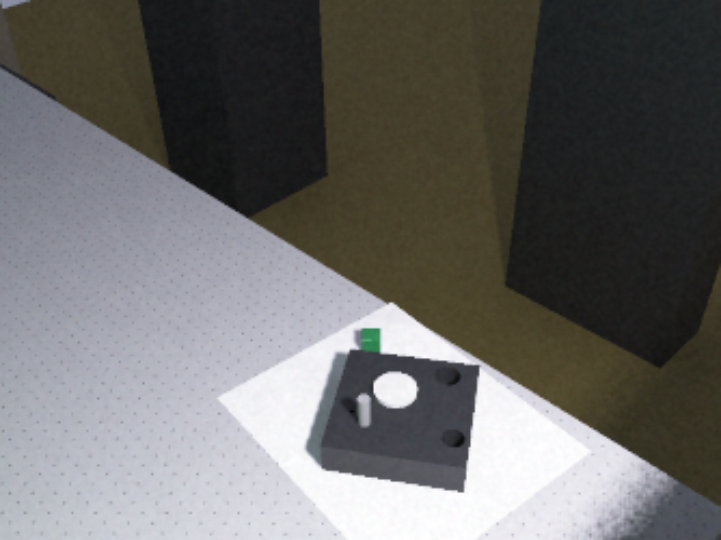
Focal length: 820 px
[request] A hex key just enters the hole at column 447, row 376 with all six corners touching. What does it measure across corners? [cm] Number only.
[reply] 3
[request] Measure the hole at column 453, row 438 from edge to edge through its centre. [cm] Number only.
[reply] 3
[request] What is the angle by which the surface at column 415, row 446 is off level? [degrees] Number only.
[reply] 0
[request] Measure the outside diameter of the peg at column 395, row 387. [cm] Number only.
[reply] 5
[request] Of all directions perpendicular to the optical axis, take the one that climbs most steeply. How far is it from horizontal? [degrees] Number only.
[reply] 52
